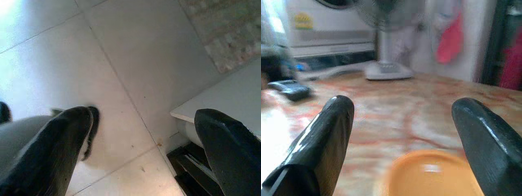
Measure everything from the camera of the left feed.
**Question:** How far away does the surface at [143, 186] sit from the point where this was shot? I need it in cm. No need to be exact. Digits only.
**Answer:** 59

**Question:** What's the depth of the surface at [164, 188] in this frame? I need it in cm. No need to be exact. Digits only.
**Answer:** 60

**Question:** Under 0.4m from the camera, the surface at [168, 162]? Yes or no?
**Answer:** no

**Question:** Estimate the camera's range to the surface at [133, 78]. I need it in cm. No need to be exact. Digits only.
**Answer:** 57

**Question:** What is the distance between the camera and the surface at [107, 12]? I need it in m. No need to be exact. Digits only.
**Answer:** 0.55

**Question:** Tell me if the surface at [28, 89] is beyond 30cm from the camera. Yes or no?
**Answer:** yes

